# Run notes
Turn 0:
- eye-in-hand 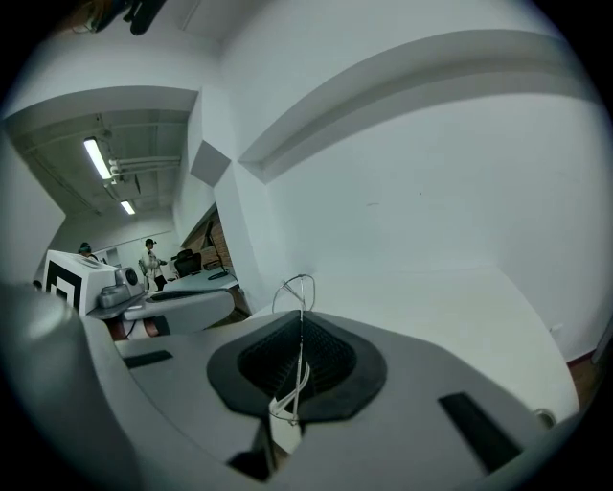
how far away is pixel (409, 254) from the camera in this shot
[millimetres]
475 mm
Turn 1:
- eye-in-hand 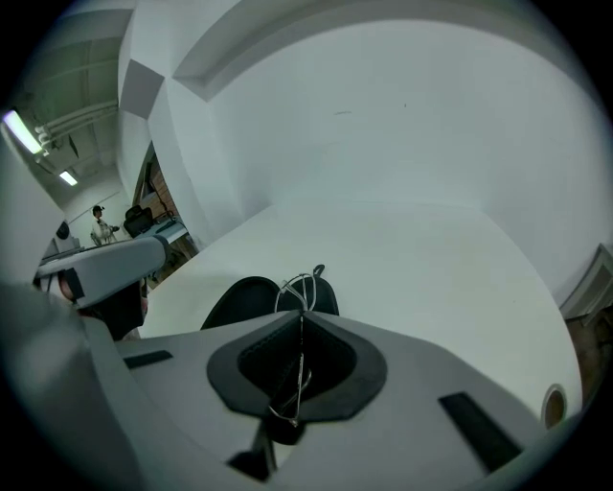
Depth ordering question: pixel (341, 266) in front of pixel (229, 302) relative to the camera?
no
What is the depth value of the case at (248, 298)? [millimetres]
177 mm
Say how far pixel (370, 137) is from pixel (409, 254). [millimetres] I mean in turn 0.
461 mm
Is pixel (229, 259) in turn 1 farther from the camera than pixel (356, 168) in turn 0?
no
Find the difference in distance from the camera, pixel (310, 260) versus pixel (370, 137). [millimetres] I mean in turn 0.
339 mm
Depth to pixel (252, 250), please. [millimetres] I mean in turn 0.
771 mm
